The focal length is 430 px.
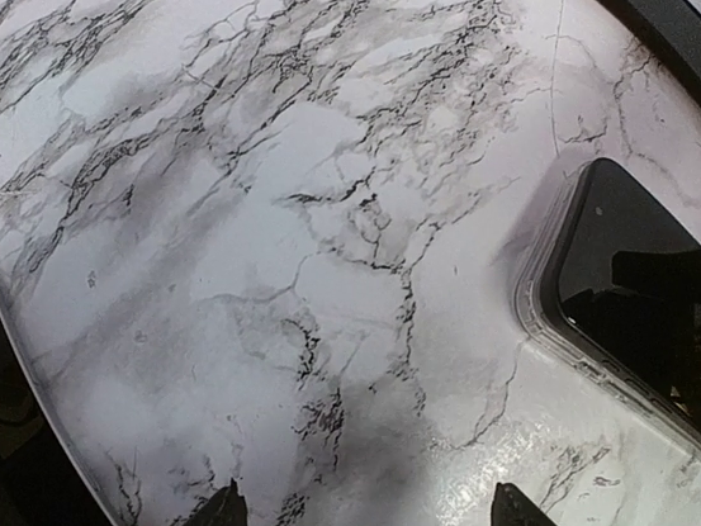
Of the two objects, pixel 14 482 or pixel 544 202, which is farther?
pixel 544 202

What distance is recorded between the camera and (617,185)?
0.13 meters

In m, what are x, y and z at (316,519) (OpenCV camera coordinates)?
(-0.011, 0.079, 0.115)

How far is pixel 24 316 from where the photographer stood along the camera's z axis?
0.408 feet

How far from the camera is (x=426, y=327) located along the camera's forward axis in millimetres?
133

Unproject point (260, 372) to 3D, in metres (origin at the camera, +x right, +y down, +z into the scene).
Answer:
(-0.028, 0.033, 0.126)

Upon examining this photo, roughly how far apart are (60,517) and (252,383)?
0.08 m

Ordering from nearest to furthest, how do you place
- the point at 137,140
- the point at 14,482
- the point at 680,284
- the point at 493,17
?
the point at 14,482 < the point at 680,284 < the point at 137,140 < the point at 493,17

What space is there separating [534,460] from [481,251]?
0.07 meters

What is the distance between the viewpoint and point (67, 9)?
16.2 cm

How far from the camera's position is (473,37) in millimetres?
167

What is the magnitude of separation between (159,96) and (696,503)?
0.920 ft

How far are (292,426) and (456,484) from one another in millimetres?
56

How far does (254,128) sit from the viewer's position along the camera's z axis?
14.7cm

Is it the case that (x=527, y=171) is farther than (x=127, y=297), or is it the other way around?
(x=527, y=171)

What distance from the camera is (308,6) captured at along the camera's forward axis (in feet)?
0.54

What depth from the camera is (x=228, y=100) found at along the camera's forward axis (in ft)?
0.49

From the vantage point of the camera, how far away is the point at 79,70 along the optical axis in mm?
152

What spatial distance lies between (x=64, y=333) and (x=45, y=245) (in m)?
0.04

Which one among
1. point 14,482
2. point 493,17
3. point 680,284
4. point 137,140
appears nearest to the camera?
point 14,482

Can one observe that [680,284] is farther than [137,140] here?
No

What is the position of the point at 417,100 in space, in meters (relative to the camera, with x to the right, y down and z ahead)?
(0.025, -0.062, 0.155)

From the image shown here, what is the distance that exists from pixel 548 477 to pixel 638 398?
1.69 inches
